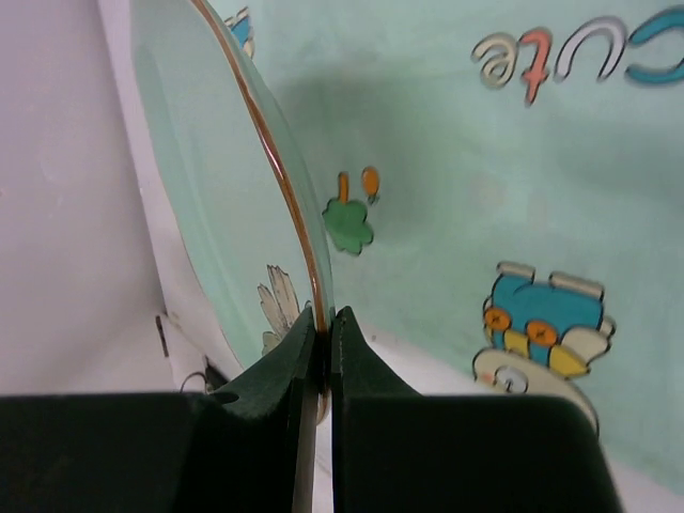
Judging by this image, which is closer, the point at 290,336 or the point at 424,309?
the point at 290,336

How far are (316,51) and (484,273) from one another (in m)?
0.18

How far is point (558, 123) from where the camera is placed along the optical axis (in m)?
0.18

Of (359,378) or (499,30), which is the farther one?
(499,30)

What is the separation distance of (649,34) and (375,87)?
136 mm

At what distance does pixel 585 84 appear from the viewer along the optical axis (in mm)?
169

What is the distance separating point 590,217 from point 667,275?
0.04 m

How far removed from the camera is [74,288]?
0.69 m

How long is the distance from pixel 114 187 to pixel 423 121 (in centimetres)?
62.3

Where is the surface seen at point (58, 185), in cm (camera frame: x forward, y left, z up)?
(63.6, 43.5, 11.3)

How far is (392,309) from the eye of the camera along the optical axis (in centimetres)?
30.3

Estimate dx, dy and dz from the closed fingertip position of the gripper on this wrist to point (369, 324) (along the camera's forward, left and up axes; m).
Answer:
(0.181, -0.025, -0.031)

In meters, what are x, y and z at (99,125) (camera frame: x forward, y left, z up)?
(0.647, 0.378, 0.208)

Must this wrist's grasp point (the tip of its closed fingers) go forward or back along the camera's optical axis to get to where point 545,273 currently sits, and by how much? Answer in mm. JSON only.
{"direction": "forward", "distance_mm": 58}

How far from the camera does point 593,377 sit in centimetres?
20.5

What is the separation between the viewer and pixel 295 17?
28.4 centimetres

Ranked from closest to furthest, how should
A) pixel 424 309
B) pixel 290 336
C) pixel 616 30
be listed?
pixel 290 336 → pixel 616 30 → pixel 424 309

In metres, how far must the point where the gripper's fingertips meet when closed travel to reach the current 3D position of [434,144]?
0.13

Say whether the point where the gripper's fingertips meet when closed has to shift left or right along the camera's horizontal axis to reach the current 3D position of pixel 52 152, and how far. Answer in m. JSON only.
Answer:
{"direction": "left", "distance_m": 0.426}

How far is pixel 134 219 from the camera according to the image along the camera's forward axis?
72.2cm

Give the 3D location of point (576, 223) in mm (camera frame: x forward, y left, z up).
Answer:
(189, -105, 16)

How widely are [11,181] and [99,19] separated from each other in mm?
266

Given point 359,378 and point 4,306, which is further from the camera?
point 4,306

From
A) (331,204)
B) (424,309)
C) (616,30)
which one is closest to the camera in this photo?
(616,30)

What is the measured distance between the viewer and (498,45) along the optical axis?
0.19 metres

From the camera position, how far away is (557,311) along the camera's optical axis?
0.687 ft

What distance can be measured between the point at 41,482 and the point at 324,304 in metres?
0.10
